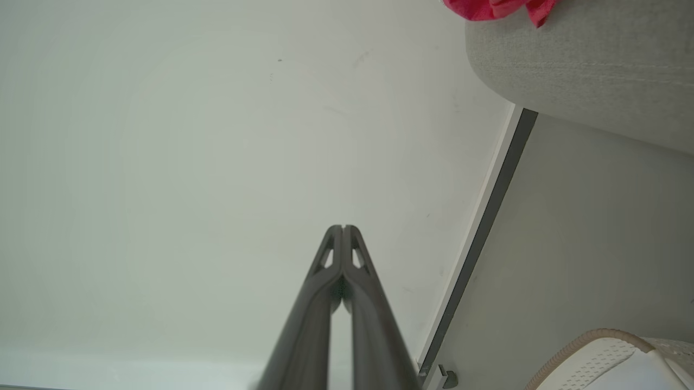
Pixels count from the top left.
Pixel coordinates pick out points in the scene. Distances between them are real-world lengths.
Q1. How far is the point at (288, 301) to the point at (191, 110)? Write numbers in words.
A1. Fifty-nine centimetres

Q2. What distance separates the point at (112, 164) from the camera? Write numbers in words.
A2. Sixty-one centimetres

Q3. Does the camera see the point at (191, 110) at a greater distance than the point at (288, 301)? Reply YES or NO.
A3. NO

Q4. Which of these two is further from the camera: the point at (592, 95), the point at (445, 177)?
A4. The point at (445, 177)

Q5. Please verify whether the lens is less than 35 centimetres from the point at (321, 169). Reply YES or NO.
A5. NO

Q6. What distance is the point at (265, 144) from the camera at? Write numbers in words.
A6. Sixty-two centimetres

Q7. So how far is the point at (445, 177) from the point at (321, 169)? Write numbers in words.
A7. Thirty-one centimetres

